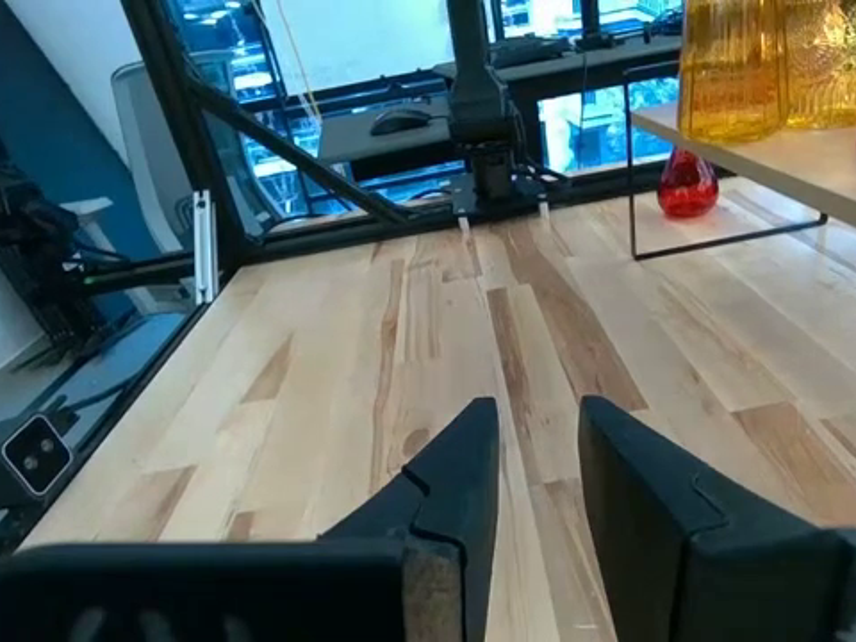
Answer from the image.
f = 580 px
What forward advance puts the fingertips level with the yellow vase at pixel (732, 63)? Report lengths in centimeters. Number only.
27.9
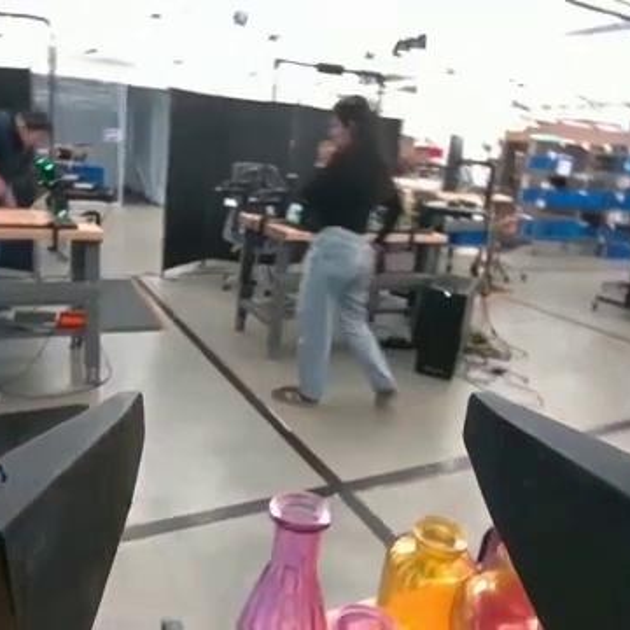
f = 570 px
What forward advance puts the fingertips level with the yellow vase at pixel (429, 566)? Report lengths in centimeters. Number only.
18.8
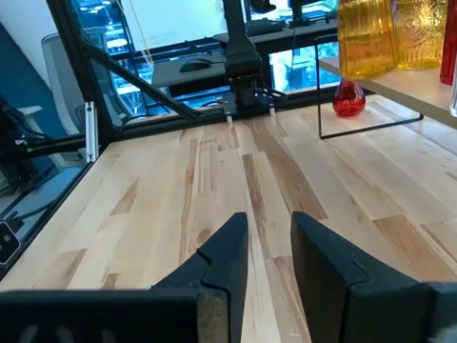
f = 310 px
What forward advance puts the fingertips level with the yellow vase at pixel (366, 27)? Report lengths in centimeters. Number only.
28.1
